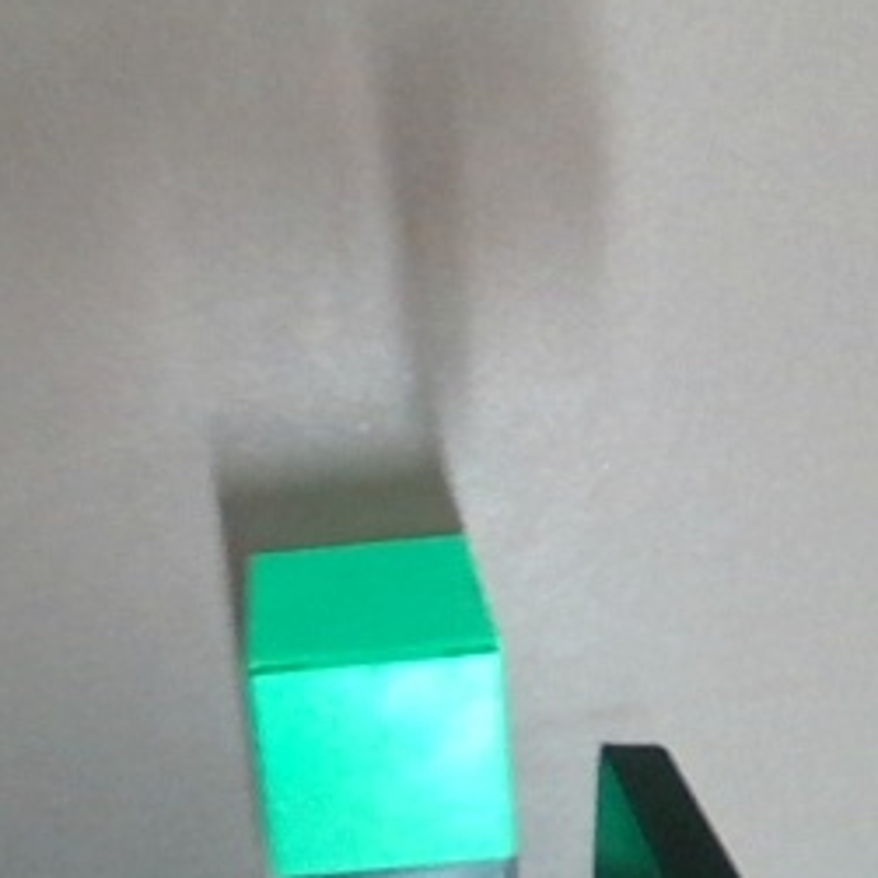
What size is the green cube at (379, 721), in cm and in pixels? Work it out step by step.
Actual size ≈ 4.5 cm
Edge pixels: (362, 548), (394, 868)
Size in the image = √((394 − 362)² + (868 − 548)²) = 322 px
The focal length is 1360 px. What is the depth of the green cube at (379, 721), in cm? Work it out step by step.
Depth = focal length × actual size ÷ size in the image = 1360 × 4.5 ÷ 322 = 19.0 cm
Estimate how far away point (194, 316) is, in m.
0.20
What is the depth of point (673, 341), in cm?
20.6
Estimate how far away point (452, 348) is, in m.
0.20
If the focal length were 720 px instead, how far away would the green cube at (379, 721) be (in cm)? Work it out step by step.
Depth = focal length × actual size ÷ size in the image = 720 × 4.5 ÷ 322 = 10.1 cm
